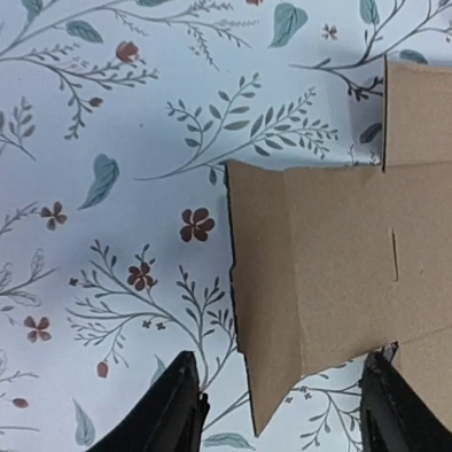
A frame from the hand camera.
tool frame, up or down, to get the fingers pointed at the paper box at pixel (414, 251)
Move down.

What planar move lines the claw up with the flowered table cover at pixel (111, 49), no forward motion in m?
Adjust 0.086m left and 0.067m up.

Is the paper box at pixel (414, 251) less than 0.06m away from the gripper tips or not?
No

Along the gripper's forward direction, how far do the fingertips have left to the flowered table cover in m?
Still 0.126m.

